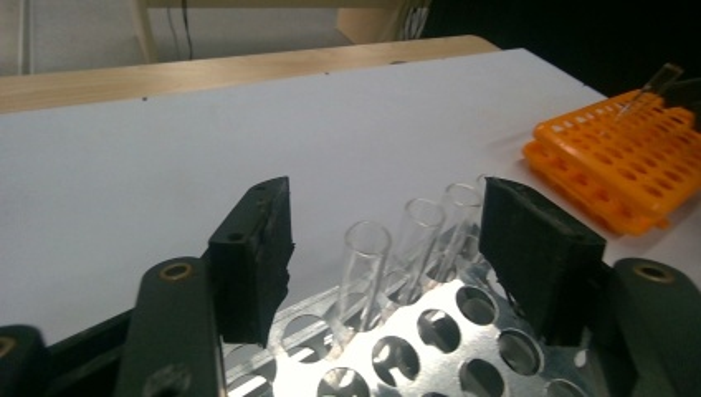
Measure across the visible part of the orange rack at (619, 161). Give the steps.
True span ≈ 12.3 cm
Edges: (573, 113), (686, 198)
Span in the image = √((686 - 573)² + (198 - 113)²) = 141 px
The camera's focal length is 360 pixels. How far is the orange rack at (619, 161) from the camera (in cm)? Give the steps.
Distance = focal length × true span / span in the image = 360 × 12.3 / 141 = 31.4 cm
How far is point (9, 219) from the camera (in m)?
0.23
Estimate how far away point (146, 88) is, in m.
0.38
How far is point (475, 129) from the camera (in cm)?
40.4
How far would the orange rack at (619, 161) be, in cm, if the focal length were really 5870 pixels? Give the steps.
Distance = focal length × true span / span in the image = 5870 × 12.3 / 141 = 512.1 cm
